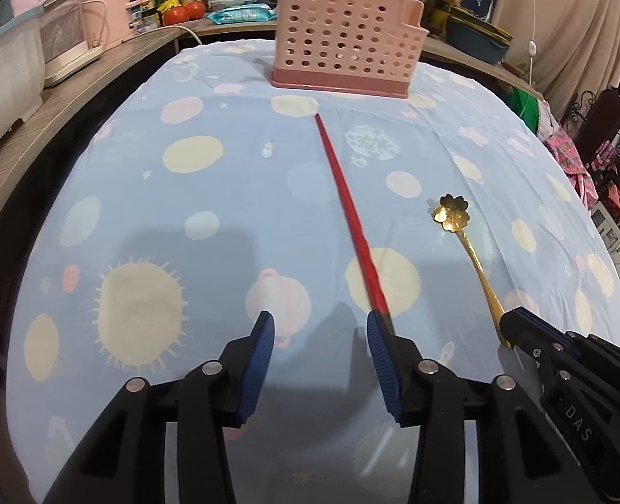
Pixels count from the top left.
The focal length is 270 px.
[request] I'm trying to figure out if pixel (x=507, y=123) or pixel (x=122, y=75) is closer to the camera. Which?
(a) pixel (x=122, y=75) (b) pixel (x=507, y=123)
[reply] (a)
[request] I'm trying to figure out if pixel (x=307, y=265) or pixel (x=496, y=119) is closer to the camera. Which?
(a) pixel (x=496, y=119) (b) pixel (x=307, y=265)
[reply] (b)
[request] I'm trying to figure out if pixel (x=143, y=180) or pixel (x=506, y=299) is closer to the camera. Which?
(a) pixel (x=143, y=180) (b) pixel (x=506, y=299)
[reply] (b)
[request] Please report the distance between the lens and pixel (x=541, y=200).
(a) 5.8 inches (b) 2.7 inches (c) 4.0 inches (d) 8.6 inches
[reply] (d)
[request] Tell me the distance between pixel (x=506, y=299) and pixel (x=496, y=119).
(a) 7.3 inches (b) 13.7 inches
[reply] (b)
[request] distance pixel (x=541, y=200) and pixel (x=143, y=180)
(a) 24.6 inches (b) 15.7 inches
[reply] (b)
